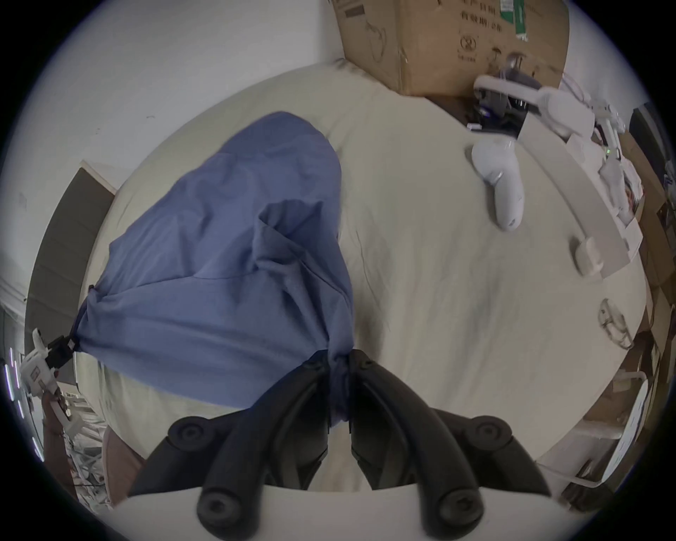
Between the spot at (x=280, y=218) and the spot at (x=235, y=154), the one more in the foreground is the spot at (x=280, y=218).
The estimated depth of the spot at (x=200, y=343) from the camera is 6 in.
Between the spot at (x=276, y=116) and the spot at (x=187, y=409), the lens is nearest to the spot at (x=187, y=409).
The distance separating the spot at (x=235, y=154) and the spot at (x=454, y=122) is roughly 14 in.
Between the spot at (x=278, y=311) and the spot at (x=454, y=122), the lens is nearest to the spot at (x=278, y=311).
